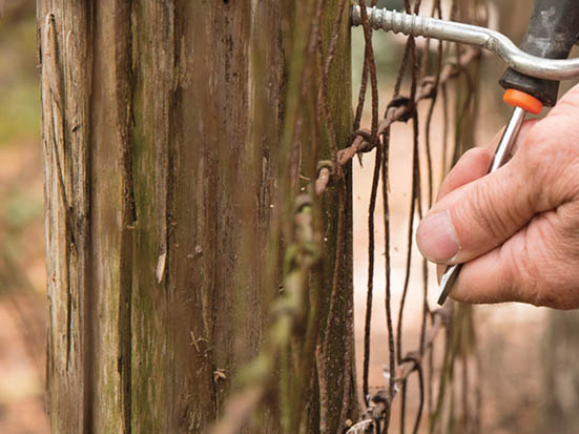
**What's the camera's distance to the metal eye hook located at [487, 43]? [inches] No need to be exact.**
25 inches

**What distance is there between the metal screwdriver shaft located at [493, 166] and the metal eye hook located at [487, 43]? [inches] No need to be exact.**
2 inches

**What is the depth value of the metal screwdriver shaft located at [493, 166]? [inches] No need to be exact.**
25 inches

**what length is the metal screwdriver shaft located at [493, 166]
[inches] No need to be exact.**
3 inches

